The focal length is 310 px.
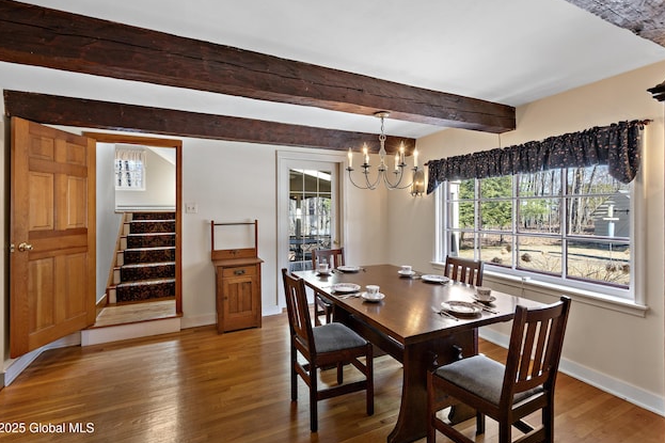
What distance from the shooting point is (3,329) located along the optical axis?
2.49m

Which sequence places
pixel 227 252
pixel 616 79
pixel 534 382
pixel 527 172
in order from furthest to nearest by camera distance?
1. pixel 227 252
2. pixel 527 172
3. pixel 616 79
4. pixel 534 382

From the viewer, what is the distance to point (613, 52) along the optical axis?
2.04 metres

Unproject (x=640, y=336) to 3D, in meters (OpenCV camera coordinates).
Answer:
(2.20, 0.82, 2.25)

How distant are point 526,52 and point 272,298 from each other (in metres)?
3.68

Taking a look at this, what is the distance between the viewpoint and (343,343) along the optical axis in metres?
2.10

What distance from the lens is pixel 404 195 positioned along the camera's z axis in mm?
4568

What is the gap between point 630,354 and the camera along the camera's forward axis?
90.8 inches

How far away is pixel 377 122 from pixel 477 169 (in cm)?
120

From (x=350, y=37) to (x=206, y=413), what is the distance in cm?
260

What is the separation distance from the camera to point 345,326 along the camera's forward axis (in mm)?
2491

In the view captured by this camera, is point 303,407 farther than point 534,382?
Yes

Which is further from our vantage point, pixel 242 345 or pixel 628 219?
pixel 242 345

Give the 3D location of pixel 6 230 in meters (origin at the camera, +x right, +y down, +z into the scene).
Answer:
(-2.69, 0.07, 2.53)

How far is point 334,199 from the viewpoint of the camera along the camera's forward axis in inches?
184

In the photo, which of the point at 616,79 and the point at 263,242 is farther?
the point at 263,242

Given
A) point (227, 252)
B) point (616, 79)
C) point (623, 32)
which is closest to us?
point (623, 32)

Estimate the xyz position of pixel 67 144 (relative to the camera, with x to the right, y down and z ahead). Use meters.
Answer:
(-2.51, -0.73, 2.91)

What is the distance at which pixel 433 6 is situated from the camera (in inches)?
61.5

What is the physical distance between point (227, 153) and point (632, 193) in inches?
155

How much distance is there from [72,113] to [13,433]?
7.88ft

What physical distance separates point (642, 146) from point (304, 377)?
286 centimetres

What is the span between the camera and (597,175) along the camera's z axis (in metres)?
2.58
